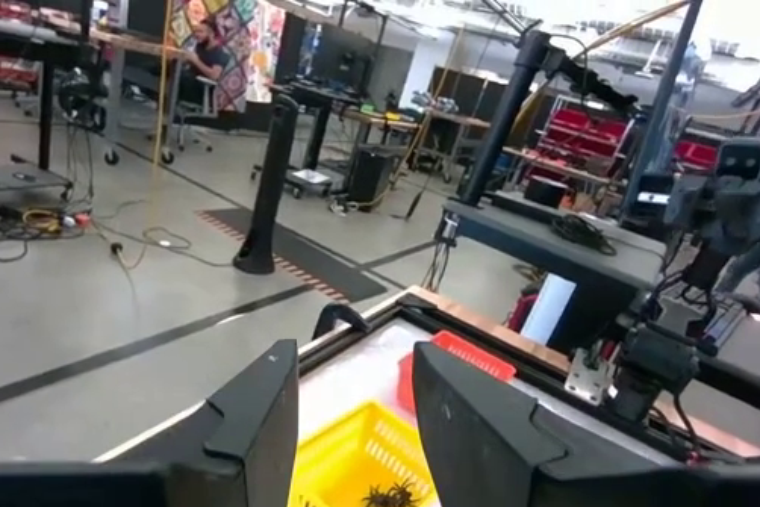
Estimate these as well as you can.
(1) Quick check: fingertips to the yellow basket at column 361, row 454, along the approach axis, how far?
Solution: 32.0 cm
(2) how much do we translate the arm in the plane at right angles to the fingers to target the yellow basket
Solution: Right: 3.9 cm and down: 29.2 cm
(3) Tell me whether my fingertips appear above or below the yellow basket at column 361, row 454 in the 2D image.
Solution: Above
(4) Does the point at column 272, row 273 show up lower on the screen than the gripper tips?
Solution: No
